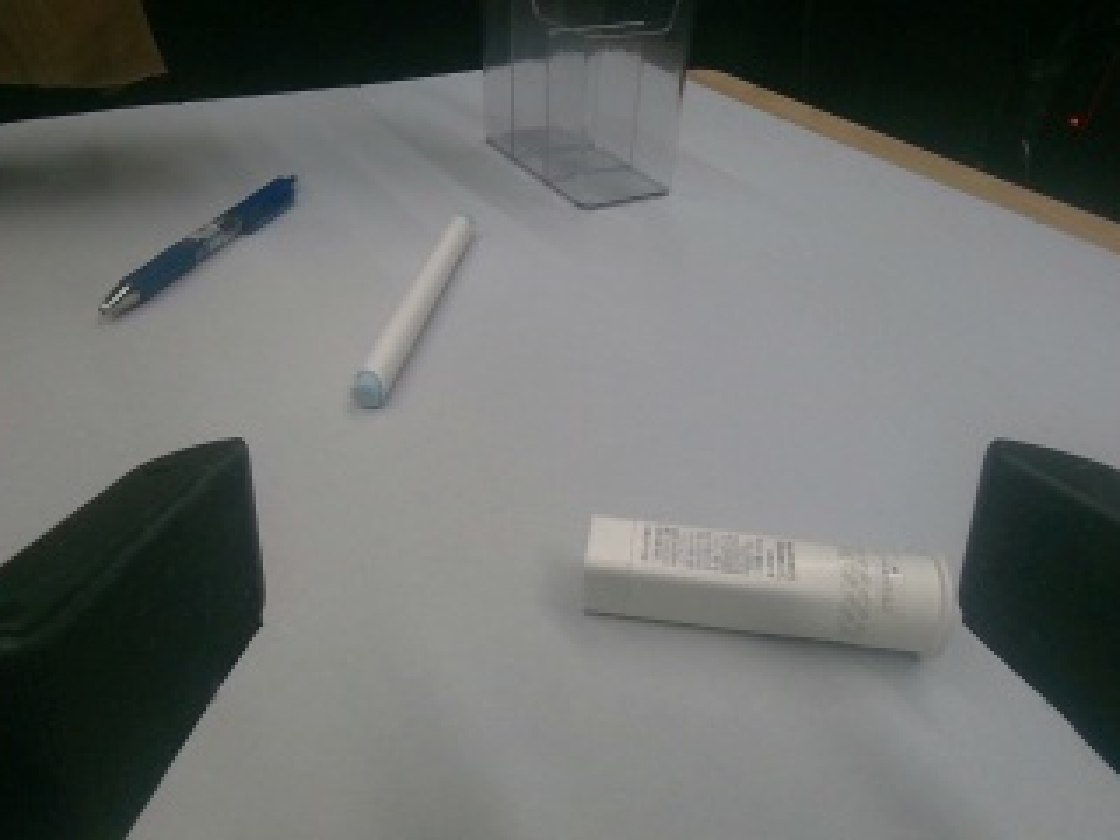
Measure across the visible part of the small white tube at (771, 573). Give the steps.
Physical size ≈ 2.5 cm
Edges: (763, 635), (776, 538)
Size in the image = √((776 − 763)² + (635 − 538)²) = 98 px
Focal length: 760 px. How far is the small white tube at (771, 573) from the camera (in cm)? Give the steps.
Depth = focal length × physical size ÷ size in the image = 760 × 2.5 ÷ 98 = 19.4 cm
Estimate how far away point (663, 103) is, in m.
0.40
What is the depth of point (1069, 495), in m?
0.07
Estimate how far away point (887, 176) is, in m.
0.46
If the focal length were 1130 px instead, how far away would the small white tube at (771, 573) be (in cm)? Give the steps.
Depth = focal length × physical size ÷ size in the image = 1130 × 2.5 ÷ 98 = 28.8 cm
